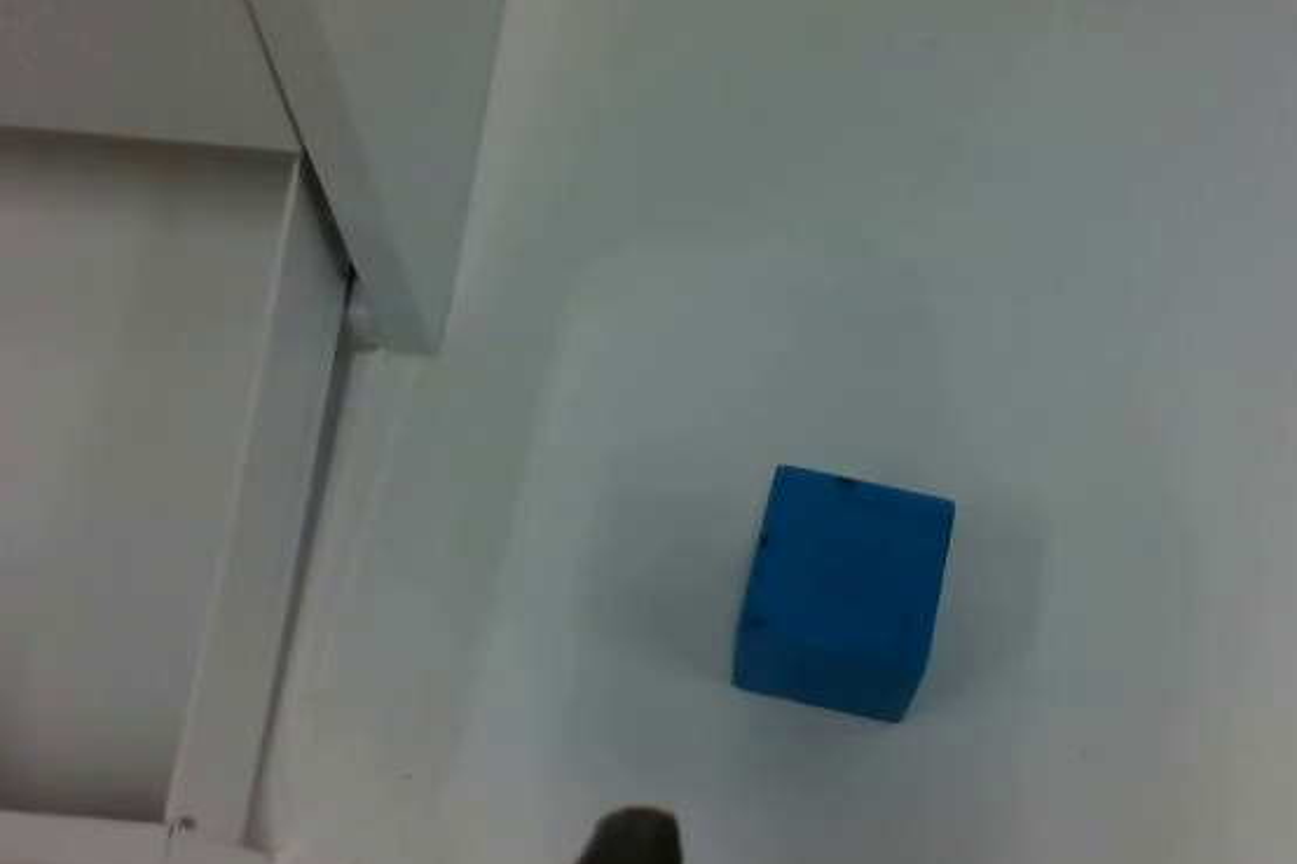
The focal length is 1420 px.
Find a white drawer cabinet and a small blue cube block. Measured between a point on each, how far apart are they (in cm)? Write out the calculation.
White drawer cabinet: pixel (387, 85), depth ≈ 38.5 cm
Small blue cube block: pixel (841, 591), depth ≈ 37.2 cm
Difference across the image ≈ 18.1 cm
Depth difference = 38.5 - 37.2 = 1.3 cm
Total distance = √(difference across the image² + depth difference²) = √(18.1² + 1.3²) = 18.1 cm
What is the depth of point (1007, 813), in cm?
40.0
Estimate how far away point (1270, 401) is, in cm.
46.3
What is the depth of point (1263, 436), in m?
0.457
